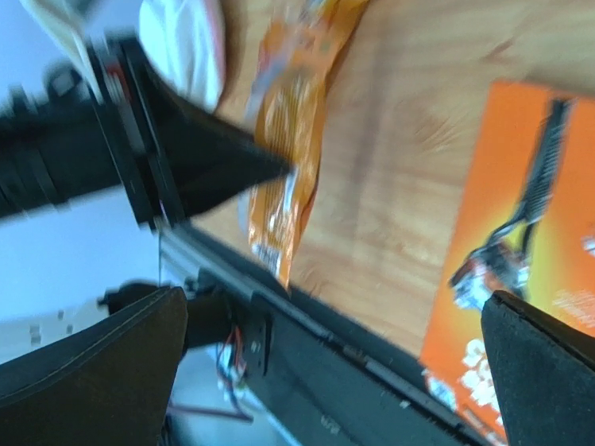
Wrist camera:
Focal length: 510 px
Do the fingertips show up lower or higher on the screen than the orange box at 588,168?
Lower.
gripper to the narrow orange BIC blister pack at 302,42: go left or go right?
Left.
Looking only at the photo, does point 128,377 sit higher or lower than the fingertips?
Lower.
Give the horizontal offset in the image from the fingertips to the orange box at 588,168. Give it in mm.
Right: 114 mm.
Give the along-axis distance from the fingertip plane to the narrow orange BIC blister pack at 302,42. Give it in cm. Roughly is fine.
Roughly 29 cm.
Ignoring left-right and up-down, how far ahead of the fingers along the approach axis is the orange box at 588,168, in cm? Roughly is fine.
Roughly 9 cm.
